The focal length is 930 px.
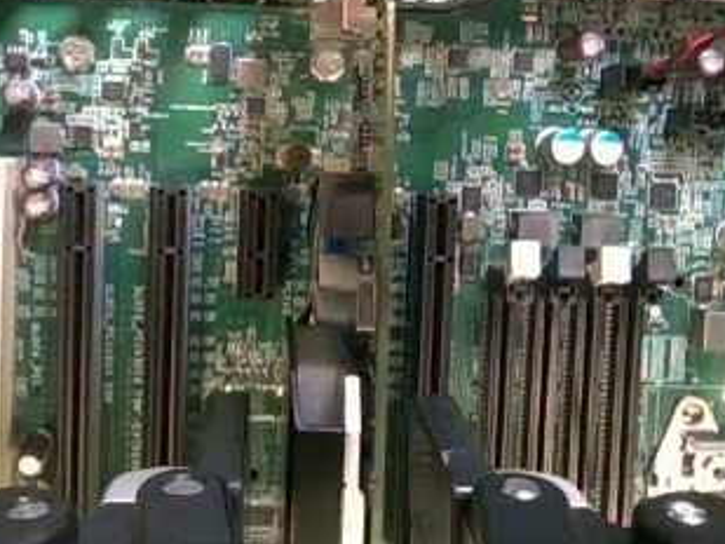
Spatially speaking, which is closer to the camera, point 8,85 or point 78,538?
point 78,538

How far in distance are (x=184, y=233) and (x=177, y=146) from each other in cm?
2.1

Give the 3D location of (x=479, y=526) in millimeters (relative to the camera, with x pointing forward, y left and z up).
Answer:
(108, -13, -28)

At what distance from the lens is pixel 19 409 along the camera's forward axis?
21.4 cm

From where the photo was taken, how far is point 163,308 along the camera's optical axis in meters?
0.21

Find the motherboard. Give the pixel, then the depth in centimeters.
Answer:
[639, 315], 23.2 centimeters

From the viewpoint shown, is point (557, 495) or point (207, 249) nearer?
point (557, 495)

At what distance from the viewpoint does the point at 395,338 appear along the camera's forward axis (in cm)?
22.6

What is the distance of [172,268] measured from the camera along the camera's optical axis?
0.21 meters

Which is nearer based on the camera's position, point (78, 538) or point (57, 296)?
point (78, 538)

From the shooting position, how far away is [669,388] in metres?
0.24

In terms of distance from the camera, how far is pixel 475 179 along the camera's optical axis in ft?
0.74

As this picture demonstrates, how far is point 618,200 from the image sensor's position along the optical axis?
9.05 inches

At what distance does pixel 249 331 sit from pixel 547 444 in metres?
0.08

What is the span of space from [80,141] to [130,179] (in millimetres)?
14

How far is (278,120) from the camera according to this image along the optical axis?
21.5 centimetres

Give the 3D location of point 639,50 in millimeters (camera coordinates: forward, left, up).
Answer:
(225, -66, 53)

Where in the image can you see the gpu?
[339,254]
